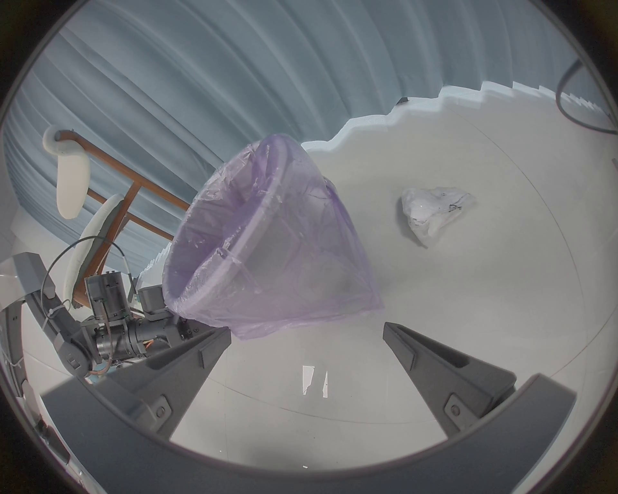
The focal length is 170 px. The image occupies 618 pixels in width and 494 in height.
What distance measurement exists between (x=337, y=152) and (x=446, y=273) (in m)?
0.472

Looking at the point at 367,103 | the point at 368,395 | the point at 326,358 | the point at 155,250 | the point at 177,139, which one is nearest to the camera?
the point at 368,395

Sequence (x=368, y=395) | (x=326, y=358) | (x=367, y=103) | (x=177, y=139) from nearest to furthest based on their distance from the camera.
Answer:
(x=368, y=395) → (x=326, y=358) → (x=367, y=103) → (x=177, y=139)

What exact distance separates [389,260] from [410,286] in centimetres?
5.9

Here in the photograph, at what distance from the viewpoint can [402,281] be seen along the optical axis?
0.253 m

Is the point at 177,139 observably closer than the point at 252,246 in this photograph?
No

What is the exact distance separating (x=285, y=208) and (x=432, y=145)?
45.5 centimetres

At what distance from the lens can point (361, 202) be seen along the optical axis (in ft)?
1.205

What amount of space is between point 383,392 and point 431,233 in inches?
10.08

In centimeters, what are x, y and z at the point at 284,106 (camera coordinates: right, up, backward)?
(-8.1, 49.1, -47.0)

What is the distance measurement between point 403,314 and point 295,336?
0.676ft

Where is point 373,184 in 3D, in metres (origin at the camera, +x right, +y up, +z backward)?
(0.158, 0.152, -0.372)

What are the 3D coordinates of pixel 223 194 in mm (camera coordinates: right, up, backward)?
(-139, 87, -249)

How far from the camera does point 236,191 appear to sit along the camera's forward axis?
9.82 inches

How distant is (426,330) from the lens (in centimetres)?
20.0

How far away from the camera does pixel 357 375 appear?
22.1 centimetres

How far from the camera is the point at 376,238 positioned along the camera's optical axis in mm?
311

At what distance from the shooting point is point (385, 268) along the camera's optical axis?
279mm

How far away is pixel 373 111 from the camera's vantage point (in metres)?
0.438

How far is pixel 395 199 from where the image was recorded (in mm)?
324

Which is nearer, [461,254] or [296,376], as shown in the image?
[461,254]

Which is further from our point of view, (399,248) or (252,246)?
(399,248)

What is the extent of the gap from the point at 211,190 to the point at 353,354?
1.180ft
